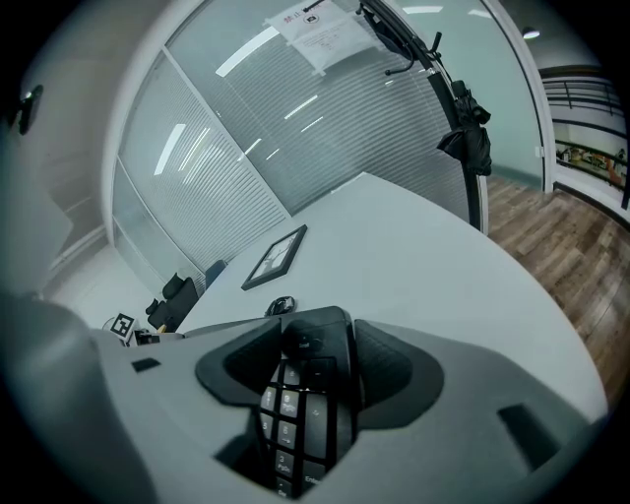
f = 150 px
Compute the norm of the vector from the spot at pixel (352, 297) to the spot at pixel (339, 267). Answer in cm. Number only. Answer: 6.1
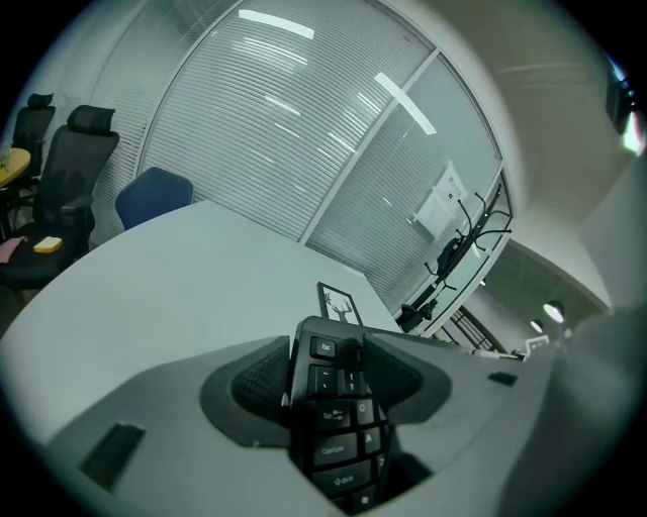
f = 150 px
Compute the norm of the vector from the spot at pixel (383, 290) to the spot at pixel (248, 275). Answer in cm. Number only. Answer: 103.9
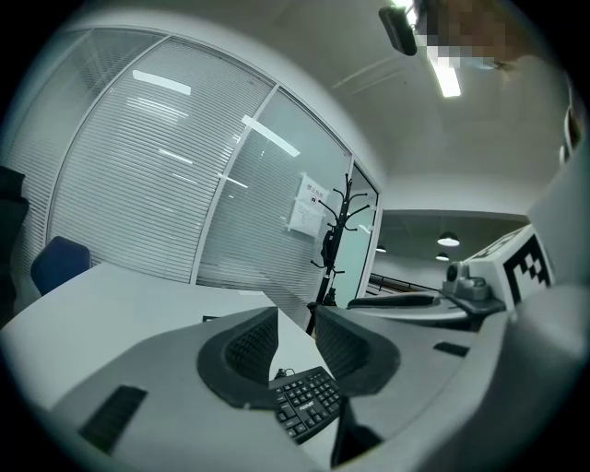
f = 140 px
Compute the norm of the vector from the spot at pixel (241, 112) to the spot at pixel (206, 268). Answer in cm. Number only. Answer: 106.3
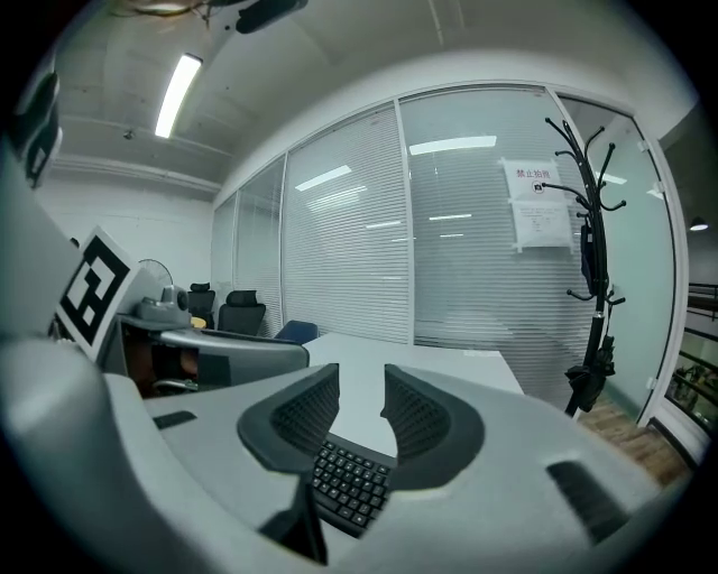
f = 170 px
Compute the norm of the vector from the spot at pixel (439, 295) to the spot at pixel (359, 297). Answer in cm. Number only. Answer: 46.3
